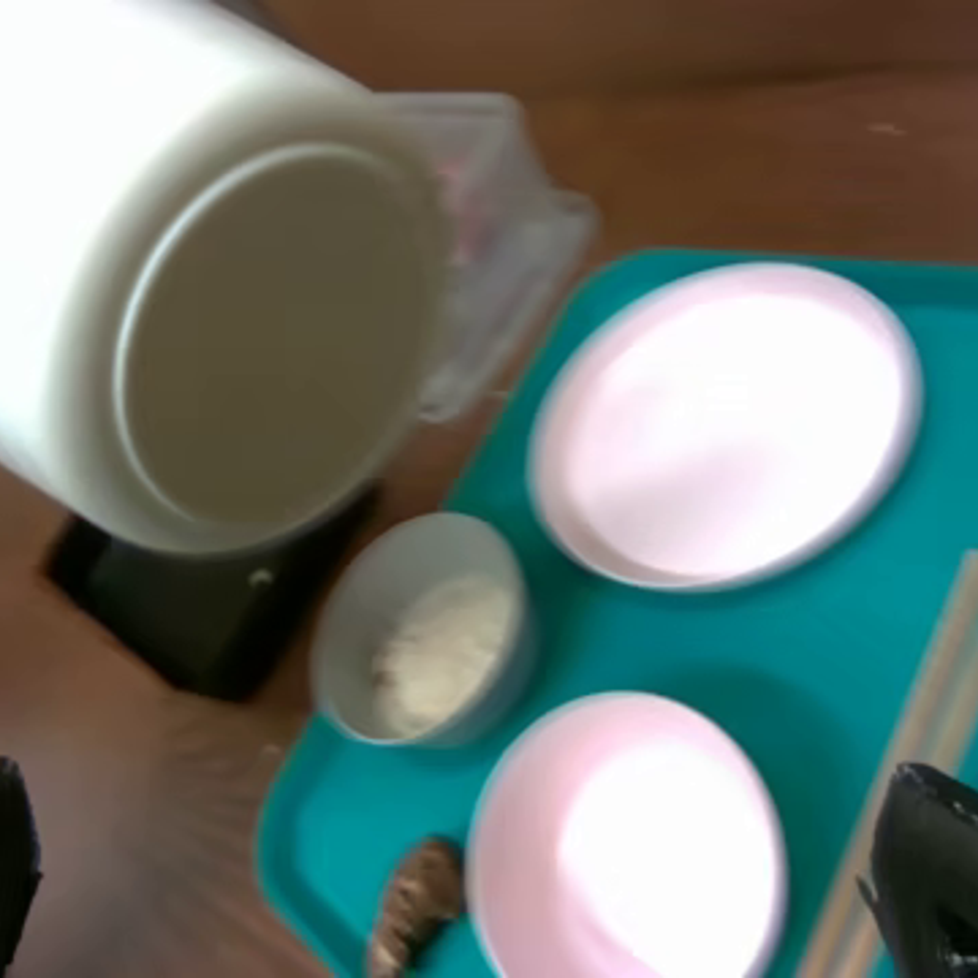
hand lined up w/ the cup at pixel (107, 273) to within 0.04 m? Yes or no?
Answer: no
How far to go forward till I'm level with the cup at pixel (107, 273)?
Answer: Around 1.2 cm forward.
